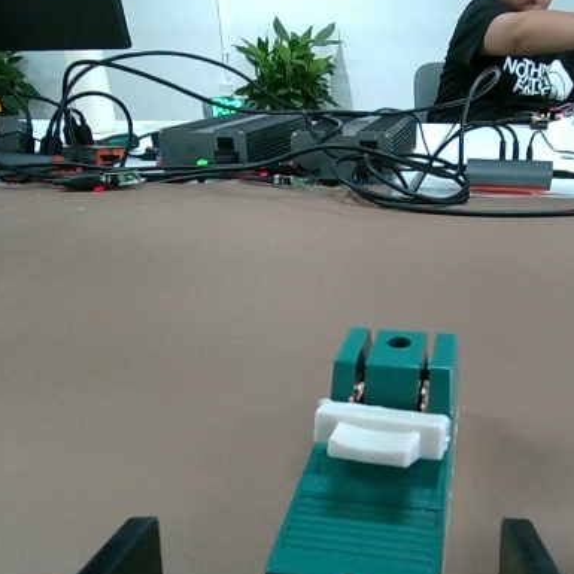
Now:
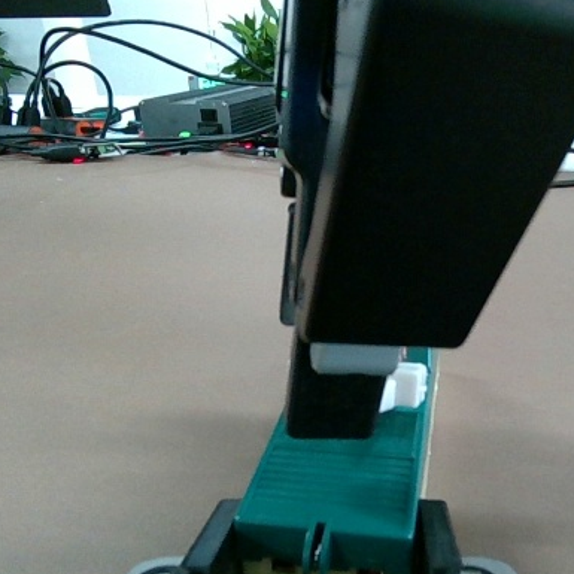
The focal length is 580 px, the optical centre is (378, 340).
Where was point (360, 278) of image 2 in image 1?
moved
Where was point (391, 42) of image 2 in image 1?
moved
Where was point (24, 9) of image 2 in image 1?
[48, 43]
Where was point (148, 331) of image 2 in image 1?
[171, 367]
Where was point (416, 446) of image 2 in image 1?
[440, 496]
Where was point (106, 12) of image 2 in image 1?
[127, 44]
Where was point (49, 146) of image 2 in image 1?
[71, 175]
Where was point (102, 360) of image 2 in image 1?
[127, 397]
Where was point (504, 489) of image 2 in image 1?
hidden
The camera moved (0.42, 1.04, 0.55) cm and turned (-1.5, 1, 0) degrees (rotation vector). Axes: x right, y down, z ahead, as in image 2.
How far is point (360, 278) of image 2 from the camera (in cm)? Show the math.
Same point in image 1: it moved, so can't triangulate
Depth ~ 10.0 cm
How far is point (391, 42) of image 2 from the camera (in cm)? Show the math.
Same point in image 1: it moved, so can't triangulate
Depth ~ 7.3 cm
